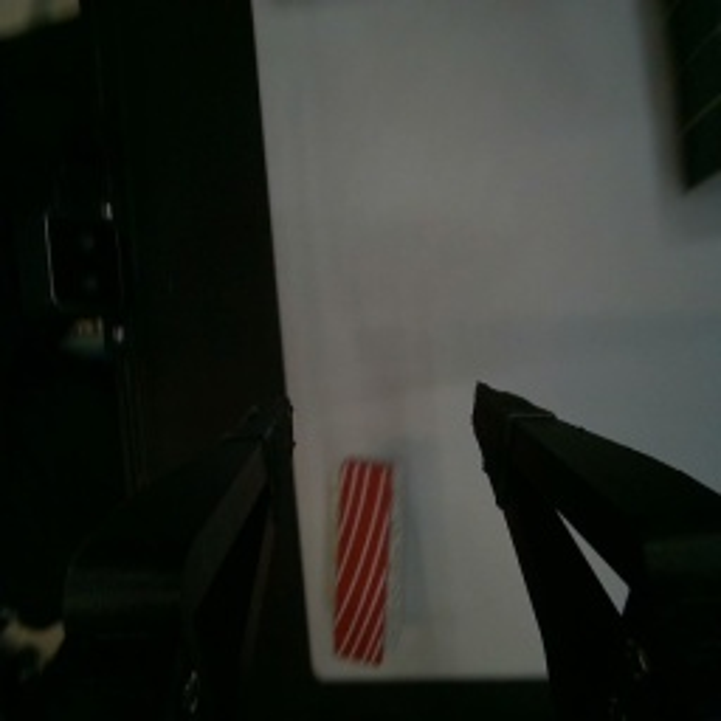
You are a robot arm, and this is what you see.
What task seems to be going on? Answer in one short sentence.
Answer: A gripper seems to be reaching to pick up a red item with white stripes.
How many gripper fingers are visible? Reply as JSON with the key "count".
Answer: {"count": 2}
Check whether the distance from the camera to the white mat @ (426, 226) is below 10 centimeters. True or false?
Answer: False
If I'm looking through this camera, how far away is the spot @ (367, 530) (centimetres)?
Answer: 21.5
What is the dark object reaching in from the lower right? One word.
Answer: Gripper
